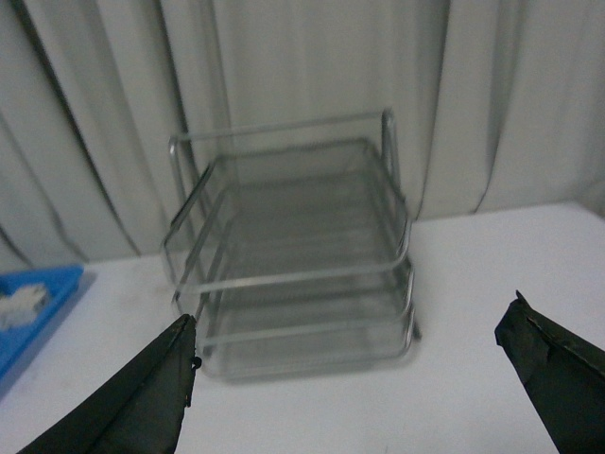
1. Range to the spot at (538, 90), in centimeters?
58.6 centimeters
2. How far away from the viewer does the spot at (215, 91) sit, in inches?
22.7 inches
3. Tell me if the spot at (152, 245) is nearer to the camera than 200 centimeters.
yes
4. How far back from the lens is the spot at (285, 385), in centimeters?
45.4 centimeters
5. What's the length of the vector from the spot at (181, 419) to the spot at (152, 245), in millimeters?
693 millimeters
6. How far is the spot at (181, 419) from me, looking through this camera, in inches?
3.5 inches
